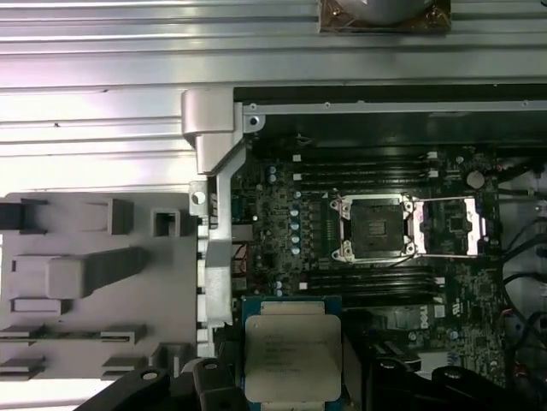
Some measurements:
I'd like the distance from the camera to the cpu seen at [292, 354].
about 148 mm

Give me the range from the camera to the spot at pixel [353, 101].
about 229 mm

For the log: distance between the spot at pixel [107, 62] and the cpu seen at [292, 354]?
about 396 mm

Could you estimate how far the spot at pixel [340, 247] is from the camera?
about 374 mm

